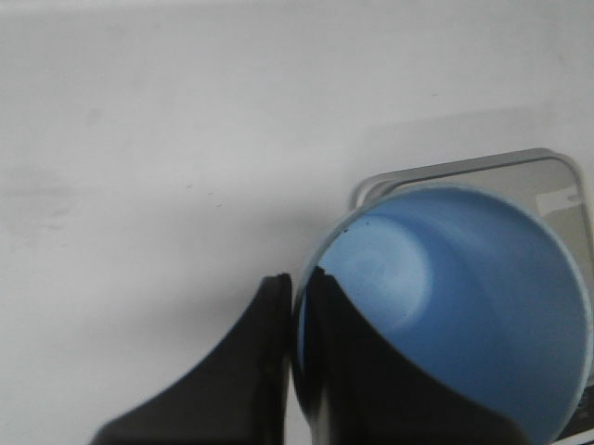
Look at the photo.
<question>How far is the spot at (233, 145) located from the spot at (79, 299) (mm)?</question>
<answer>Approximately 127mm</answer>
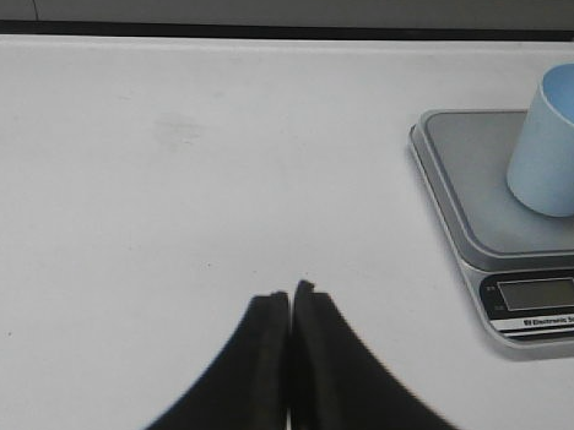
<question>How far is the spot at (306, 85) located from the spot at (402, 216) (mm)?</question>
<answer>Approximately 166mm</answer>
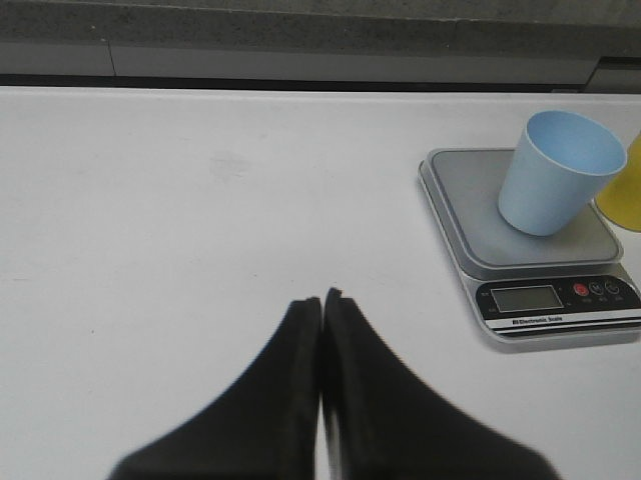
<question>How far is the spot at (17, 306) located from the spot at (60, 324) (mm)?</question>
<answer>Approximately 37mm</answer>
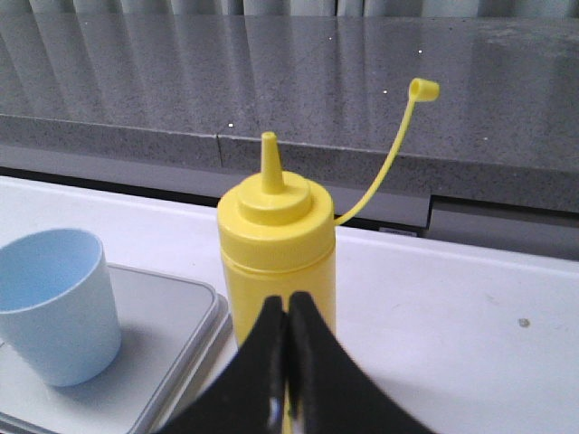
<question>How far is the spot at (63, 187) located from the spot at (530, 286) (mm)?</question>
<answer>Approximately 559mm</answer>
